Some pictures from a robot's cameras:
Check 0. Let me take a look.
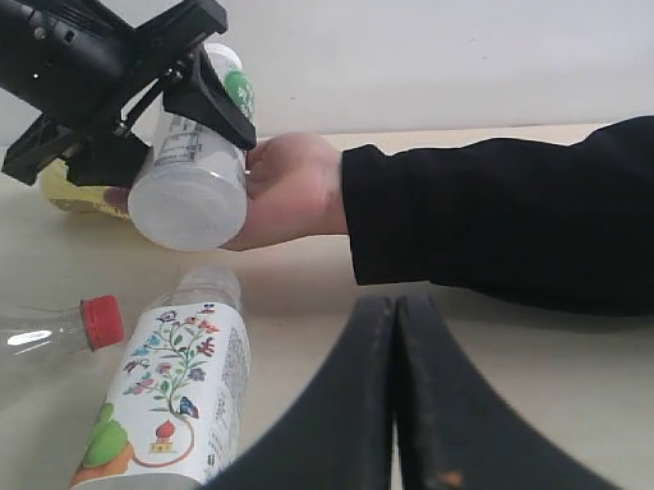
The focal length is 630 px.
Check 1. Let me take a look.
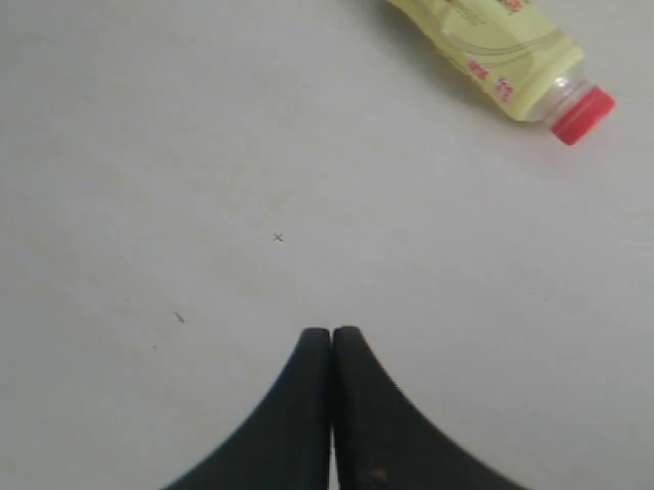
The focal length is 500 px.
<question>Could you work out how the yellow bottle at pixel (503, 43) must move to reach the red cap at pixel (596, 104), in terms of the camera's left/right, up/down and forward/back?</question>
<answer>0.059 m right; 0.043 m down; 0.006 m back</answer>
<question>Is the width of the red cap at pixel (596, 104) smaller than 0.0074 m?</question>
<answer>Nope</answer>
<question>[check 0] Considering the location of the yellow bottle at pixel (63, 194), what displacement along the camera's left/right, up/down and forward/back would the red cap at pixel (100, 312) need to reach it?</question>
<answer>0.101 m left; 0.066 m up; 0.154 m forward</answer>
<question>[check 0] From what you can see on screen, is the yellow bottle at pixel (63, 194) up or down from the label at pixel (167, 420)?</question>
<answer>Up</answer>
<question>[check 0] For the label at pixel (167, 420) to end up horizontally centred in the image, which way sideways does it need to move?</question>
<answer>Right</answer>
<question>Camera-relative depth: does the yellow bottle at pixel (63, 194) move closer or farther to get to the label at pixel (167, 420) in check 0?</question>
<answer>Closer</answer>
